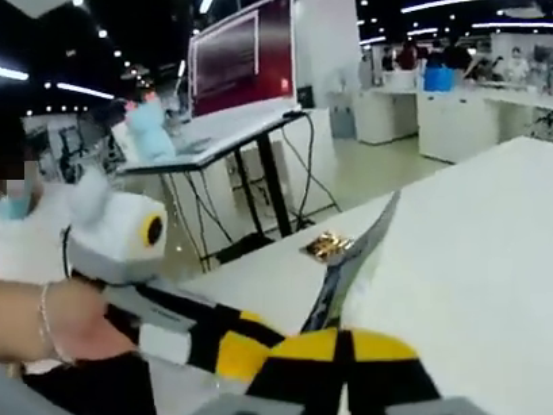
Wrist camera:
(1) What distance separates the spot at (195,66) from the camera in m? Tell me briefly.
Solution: Looks like 0.66 m.
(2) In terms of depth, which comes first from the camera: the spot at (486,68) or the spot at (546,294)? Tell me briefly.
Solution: the spot at (546,294)
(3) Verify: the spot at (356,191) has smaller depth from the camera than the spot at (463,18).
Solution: Yes.
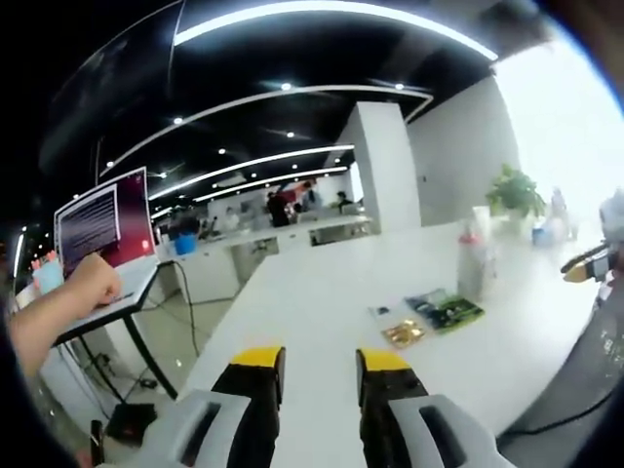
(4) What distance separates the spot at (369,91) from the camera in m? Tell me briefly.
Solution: Looks like 2.37 m.
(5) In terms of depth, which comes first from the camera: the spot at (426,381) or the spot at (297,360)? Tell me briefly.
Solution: the spot at (426,381)
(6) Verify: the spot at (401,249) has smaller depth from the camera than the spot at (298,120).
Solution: Yes.
